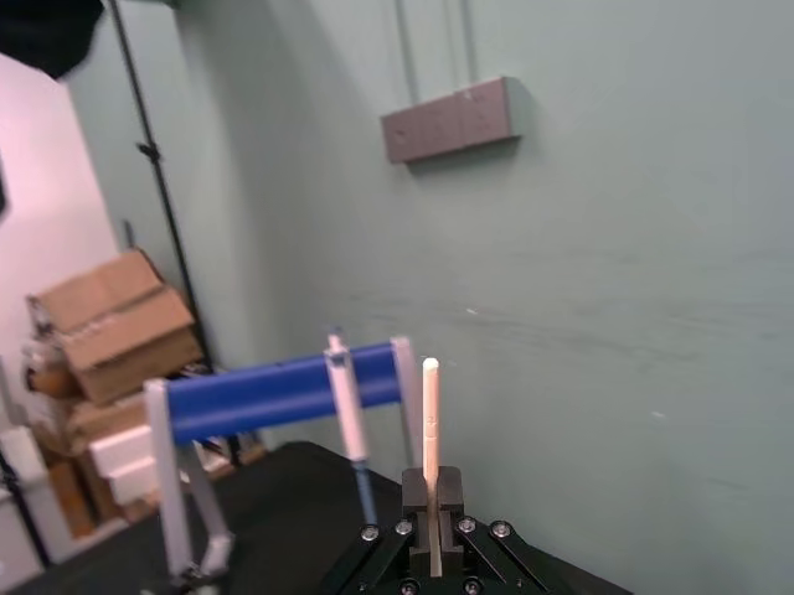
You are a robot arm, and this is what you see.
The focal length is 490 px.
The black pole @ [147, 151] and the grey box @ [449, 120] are 67.4 centimetres apart.
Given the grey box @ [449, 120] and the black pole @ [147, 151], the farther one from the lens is the black pole.
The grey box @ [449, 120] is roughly 9.0 centimetres across.
